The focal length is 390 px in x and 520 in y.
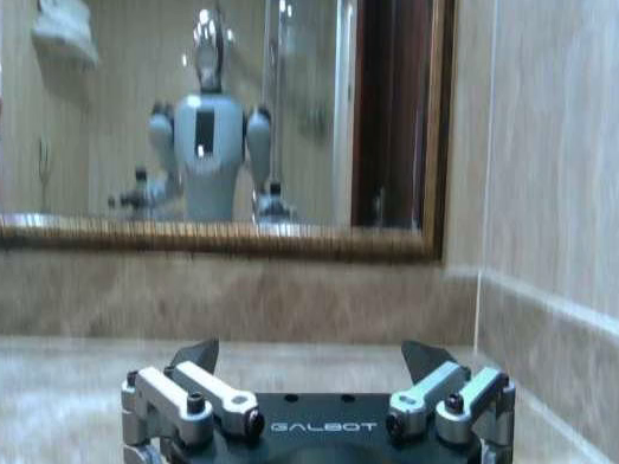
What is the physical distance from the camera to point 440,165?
0.75 metres

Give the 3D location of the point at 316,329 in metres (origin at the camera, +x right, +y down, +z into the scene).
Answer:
(0.012, 0.143, 0.755)

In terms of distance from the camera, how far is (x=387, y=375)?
2.188 feet

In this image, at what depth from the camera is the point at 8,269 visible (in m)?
0.69

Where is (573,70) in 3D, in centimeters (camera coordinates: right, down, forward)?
(36.3, -16.7, 54.7)

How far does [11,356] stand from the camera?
64.1 cm

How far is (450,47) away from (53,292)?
2.717ft

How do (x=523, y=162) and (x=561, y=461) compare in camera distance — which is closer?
(x=561, y=461)

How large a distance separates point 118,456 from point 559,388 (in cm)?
59.0

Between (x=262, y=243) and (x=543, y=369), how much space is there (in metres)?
0.48

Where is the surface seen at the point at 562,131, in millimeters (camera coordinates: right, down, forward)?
(361, -107, 568)

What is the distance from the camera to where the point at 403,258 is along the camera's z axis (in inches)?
30.07

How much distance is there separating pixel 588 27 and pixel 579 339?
1.011 ft

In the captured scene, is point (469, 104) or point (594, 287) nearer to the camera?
point (594, 287)

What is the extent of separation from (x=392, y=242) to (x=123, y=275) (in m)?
0.51

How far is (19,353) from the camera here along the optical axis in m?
0.66

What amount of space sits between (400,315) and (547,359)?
252 millimetres

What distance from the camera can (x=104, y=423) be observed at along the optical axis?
1.618 feet

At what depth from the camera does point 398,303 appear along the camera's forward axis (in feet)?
2.52

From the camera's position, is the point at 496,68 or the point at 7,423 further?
the point at 496,68

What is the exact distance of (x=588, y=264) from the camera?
0.52 metres
